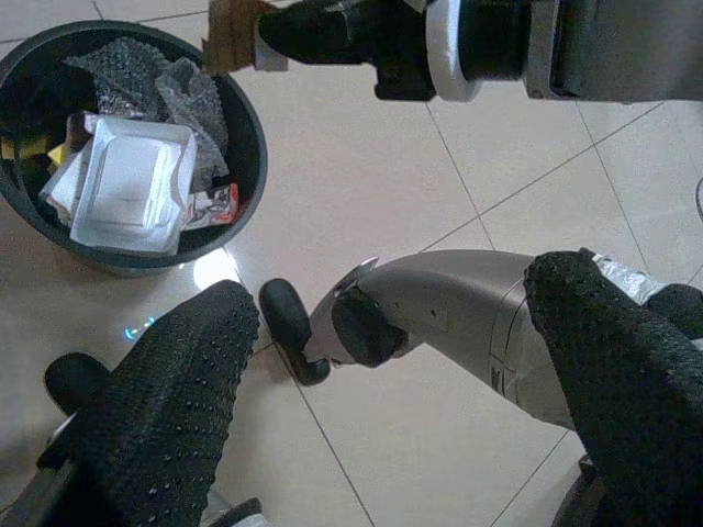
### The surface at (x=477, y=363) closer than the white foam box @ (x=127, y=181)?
yep

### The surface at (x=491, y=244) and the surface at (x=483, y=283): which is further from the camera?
The farther one is the surface at (x=491, y=244).

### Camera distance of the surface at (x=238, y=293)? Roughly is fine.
About 104 mm from the camera.

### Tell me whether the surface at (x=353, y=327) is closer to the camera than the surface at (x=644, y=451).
nope

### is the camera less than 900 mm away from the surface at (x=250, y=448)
yep

